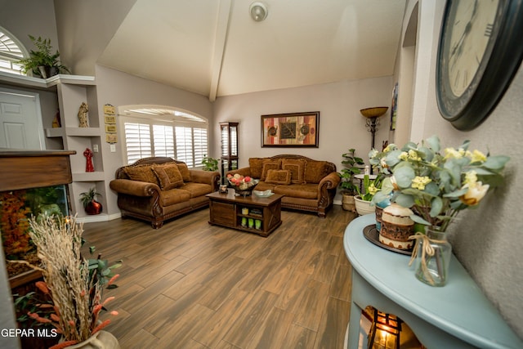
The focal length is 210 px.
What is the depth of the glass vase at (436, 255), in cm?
65.3
